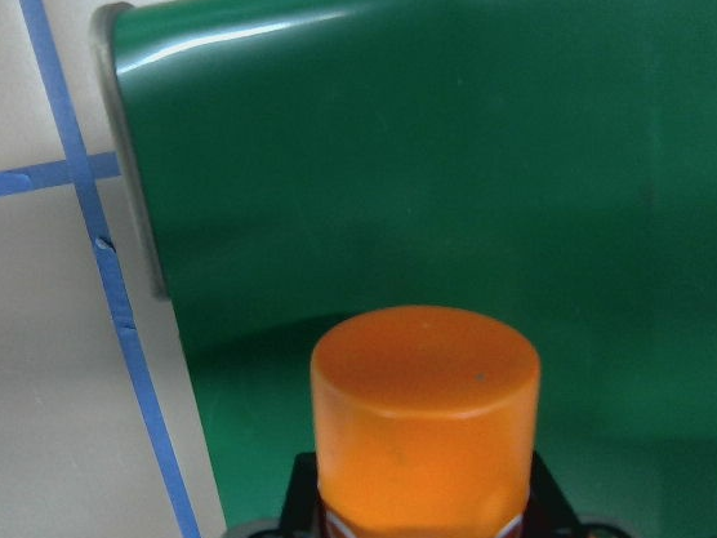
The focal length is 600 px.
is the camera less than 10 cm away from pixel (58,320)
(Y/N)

N

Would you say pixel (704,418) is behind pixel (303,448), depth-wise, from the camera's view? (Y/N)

N

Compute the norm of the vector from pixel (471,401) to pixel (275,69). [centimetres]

It's about 9.3 cm.

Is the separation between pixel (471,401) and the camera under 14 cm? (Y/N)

Y

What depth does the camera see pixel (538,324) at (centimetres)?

The depth is 15.4 cm.

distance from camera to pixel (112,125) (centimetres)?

16.1 cm from the camera.

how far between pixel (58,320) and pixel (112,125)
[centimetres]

Somewhere around 14.9 cm.

